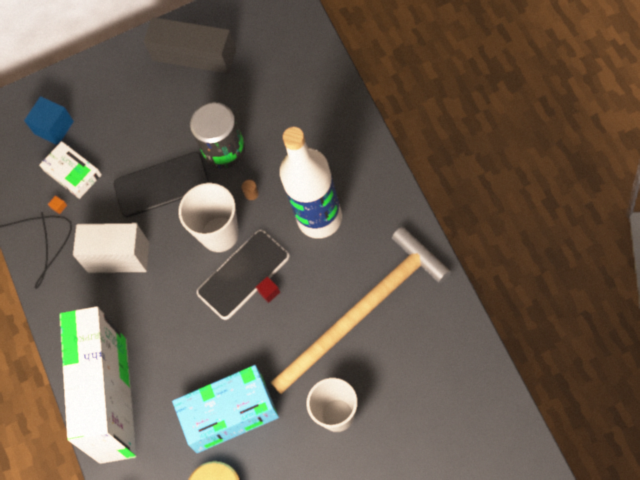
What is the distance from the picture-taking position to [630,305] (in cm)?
268.4

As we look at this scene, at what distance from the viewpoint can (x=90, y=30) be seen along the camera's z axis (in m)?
2.37

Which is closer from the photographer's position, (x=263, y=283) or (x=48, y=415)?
(x=263, y=283)

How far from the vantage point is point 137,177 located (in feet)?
7.12

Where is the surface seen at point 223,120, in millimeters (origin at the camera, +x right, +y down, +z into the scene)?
(-160, -198, 2074)

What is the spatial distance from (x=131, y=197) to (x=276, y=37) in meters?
0.39

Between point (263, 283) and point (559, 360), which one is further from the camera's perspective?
point (559, 360)

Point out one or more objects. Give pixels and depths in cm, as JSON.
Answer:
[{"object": "phone", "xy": [242, 274], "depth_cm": 207.6}, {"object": "bottle", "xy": [309, 187], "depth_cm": 191.5}]

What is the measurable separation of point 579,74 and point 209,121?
3.805 ft

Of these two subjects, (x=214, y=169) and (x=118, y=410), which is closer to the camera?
(x=118, y=410)

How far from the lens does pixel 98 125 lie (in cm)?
222.9

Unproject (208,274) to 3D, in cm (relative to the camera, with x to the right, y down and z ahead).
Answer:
(-18.6, 5.8, 209.3)

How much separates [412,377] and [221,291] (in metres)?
0.35

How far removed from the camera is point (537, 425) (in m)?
1.93

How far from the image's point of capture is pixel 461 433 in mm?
1937

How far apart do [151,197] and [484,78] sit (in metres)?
1.08

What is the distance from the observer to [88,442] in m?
1.87

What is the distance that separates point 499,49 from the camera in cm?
296.0
